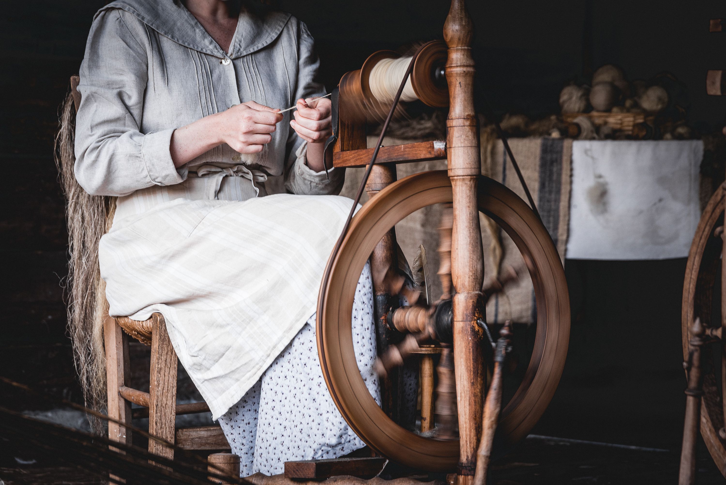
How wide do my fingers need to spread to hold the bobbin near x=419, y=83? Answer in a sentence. The bobbin near x=419, y=83 has a width of 11 cm.
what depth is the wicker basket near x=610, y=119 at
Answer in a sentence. Looking through the camera, the wicker basket near x=610, y=119 is about 313 cm away.
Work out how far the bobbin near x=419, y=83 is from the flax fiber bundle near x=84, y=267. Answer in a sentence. The Euclidean distance from the bobbin near x=419, y=83 to the flax fiber bundle near x=84, y=267 measures 95 cm.
